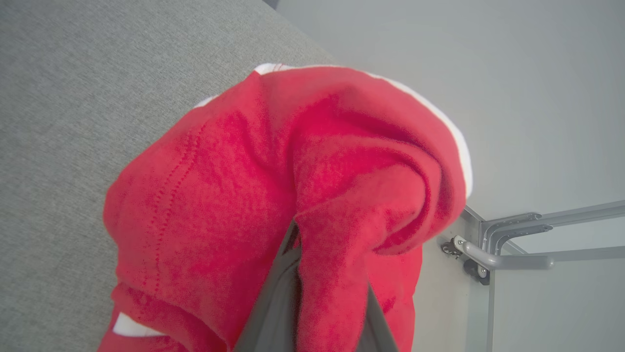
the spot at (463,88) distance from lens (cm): 47.0
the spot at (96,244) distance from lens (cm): 13.1
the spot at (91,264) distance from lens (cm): 12.7
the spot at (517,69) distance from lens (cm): 40.8
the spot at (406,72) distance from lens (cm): 49.0
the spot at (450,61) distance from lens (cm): 44.3
